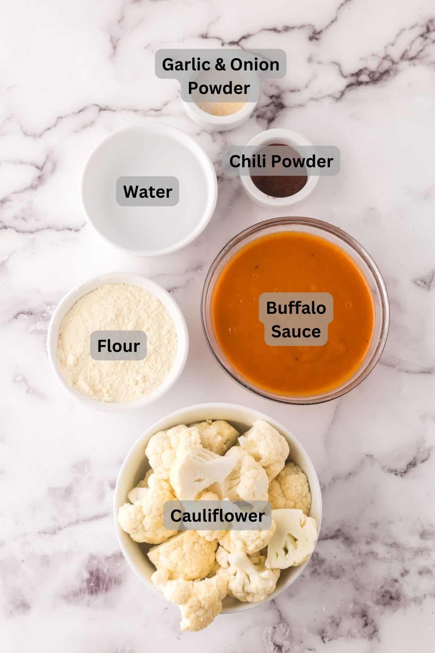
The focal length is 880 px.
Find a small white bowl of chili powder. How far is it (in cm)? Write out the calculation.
Location: (279, 183)
Edge pixels: (275, 206), (284, 129)
Span in pixels = √((284 − 275)² + (206 − 129)²) = 78 px
Real span ≈ 6.6 cm
Distance = focal length × real span / span in pixels = 880 × 6.6 / 78 = 74.5 cm
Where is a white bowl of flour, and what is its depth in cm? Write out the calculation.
Location: (119, 316)
Edge pixels: (53, 369), (182, 315)
Span in pixels = √((182 − 53)² + (369 − 315)²) = 140 px
Real span ≈ 11.5 cm
Distance = focal length × real span / span in pixels = 880 × 11.5 / 140 = 72.3 cm
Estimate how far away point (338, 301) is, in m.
0.732
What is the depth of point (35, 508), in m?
0.757
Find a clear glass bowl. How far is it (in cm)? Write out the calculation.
Location: (359, 262)
Edge pixels: (214, 261), (386, 339)
Span in pixels = √((386 − 214)² + (339 − 261)²) = 189 px
Real span ≈ 15.8 cm
Distance = focal length × real span / span in pixels = 880 × 15.8 / 189 = 73.6 cm
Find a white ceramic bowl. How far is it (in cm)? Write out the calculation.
Location: (141, 468)
Edge pixels: (113, 509), (309, 458)
Span in pixels = √((309 − 113)² + (509 − 458)²) = 203 px
Real span ≈ 15.8 cm
Distance = focal length × real span / span in pixels = 880 × 15.8 / 203 = 68.5 cm
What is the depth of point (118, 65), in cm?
78.3
